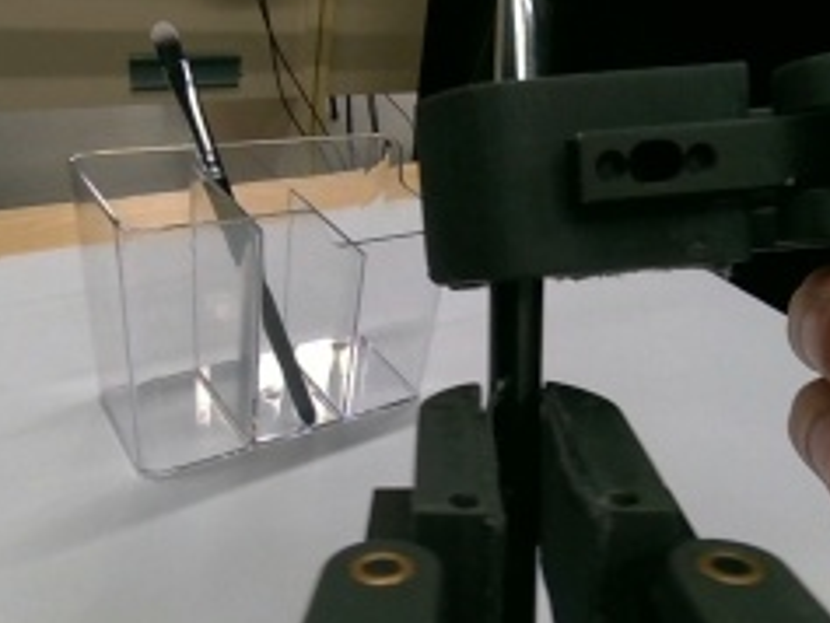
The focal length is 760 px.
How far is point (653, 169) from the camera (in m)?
0.075
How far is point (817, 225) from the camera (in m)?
0.101
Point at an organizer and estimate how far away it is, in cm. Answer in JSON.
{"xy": [313, 236], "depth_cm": 25.5}
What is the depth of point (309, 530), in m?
0.274
